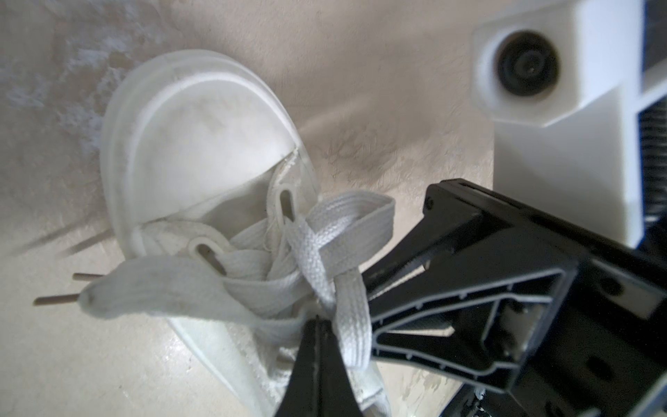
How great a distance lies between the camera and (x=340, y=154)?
17.8 centimetres

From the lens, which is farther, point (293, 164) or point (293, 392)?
point (293, 164)

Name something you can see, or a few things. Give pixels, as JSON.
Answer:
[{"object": "laces", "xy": [325, 260]}]

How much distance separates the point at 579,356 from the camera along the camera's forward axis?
0.288 ft

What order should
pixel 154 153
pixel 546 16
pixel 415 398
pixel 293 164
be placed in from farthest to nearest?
pixel 415 398
pixel 293 164
pixel 154 153
pixel 546 16

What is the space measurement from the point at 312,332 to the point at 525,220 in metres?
0.098

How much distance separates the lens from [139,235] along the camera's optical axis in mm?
89

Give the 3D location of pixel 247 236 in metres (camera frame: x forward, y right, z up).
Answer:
(0.100, -0.031, -0.014)

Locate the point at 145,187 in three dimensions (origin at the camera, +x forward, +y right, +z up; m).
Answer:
(0.085, -0.063, 0.005)

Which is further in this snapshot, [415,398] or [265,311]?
[415,398]

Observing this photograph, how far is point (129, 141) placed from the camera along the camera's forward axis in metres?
0.081

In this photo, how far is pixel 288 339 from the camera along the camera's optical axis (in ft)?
0.298

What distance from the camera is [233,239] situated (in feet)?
0.323

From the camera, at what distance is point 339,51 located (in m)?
0.162

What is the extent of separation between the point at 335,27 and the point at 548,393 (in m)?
0.204

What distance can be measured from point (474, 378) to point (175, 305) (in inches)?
4.81

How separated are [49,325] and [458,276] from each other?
7.43 inches

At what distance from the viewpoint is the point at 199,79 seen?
0.084 m
